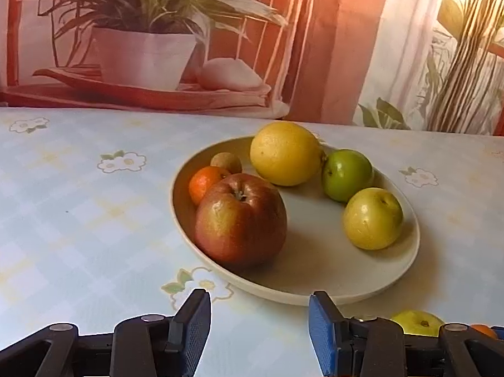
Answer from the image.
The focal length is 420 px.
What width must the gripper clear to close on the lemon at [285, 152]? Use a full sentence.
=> The breadth of the lemon at [285, 152] is about 6.0 cm.
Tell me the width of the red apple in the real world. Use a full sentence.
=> For the red apple, the width is 5.8 cm.
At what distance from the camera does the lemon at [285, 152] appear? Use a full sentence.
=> The lemon at [285, 152] is at a depth of 33.8 cm.
